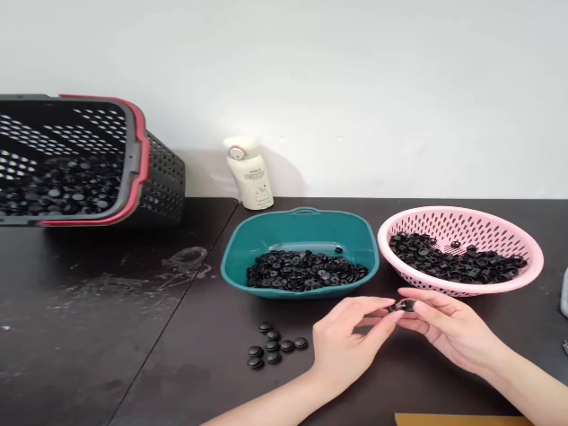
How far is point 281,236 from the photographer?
0.513 m

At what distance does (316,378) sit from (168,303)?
282 millimetres

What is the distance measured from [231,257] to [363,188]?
0.400m

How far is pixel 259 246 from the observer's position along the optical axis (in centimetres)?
49.1

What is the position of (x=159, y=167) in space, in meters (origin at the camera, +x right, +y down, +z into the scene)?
(-0.204, -0.095, 0.565)

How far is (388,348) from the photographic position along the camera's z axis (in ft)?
1.088

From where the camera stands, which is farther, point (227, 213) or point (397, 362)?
point (227, 213)

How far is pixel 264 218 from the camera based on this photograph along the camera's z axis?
19.81 inches

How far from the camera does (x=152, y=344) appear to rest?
377mm

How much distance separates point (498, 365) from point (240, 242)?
38.8 cm

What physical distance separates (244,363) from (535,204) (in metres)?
0.786

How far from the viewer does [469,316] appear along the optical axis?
256 mm

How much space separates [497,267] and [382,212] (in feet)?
1.043

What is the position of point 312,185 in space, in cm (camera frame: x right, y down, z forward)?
(7.1, -8.5, 71.9)

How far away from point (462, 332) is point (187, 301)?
1.255 feet

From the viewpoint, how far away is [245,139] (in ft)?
1.854

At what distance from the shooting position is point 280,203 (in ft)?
2.298

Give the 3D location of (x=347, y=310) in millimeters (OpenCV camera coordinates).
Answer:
(59, 123, 249)

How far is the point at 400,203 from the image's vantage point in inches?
25.40
